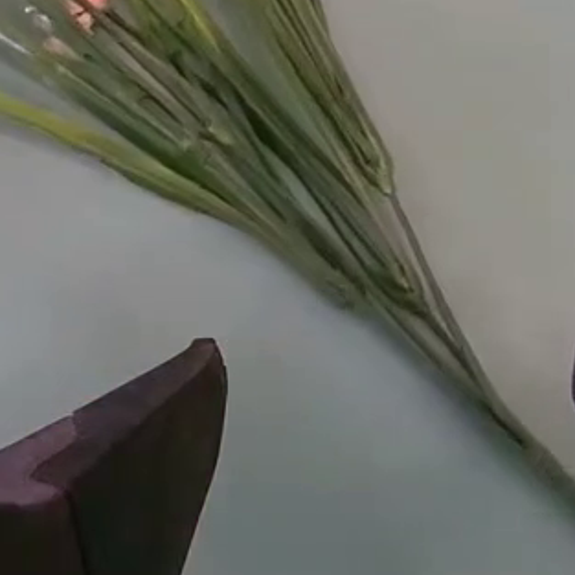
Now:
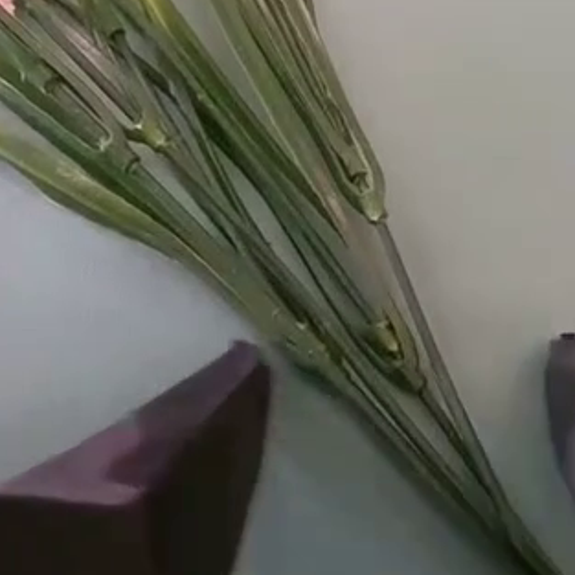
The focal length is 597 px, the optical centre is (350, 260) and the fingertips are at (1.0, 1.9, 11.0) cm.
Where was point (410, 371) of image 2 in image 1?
[417, 300]
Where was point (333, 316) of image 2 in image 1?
[357, 264]
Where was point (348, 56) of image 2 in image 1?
[361, 69]
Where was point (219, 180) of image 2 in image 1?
[266, 166]
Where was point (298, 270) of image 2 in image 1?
[330, 231]
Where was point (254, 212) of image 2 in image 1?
[293, 189]
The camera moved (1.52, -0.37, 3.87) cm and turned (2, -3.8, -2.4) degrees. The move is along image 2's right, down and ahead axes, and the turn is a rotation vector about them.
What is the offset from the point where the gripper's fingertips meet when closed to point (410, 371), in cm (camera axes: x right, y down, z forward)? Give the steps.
Same point in image 1: (417, 300)
Lens distortion: small
With the camera's turn undone = (417, 300) rotated by (-2, 3.8, 2.4) degrees = (456, 325)
Disparity in x = 456 - 410 = 46 px
Pixels from centre = 456 - 350 = 106 px
Depth = (focal length × move right - pixels from centre × move ahead) / disparity = (597 × 1.52 - 106 × 3.87) / 46 = (907.44 - 410.22) / 46 = 497.22 / 46 = 10.8 cm
Right of the camera = (x - centre x) × depth / focal length = (410 - 350) × 10.8 / 597 = 1.1 cm
Down from the camera = (y - centre y) × depth / focal length = (371 - 260) × 10.8 / 597 = 2.0 cm
From the fingertips = (right, down, depth) - fingertips = (1.1, 2.0, 10.8) - (1.0, 1.9, 11.0) = (0.1, 0.1, -0.2) cm
Between the fingers? yes
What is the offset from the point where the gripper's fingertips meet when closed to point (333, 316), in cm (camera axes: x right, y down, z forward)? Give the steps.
Same point in image 1: (357, 264)
Lens distortion: small
With the camera's turn undone = (357, 264) rotated by (-2, 3.8, 2.4) degrees = (396, 286)
Disparity in x = 396 - 333 = 63 px
Pixels from centre = 396 - 350 = 46 px
Depth = (focal length × move right - pixels from centre × move ahead) / disparity = (597 × 1.52 - 46 × 3.87) / 63 = (907.44 - 178.02) / 63 = 729.42 / 63 = 11.6 cm
Right of the camera = (x - centre x) × depth / focal length = (333 - 350) × 11.6 / 597 = -0.3 cm
Down from the camera = (y - centre y) × depth / focal length = (316 - 260) × 11.6 / 597 = 1.1 cm
From the fingertips = (right, down, depth) - fingertips = (-0.3, 1.1, 11.6) - (1.0, 1.9, 11.0) = (-1.3, -0.8, 0.6) cm
Between the fingers? maybe
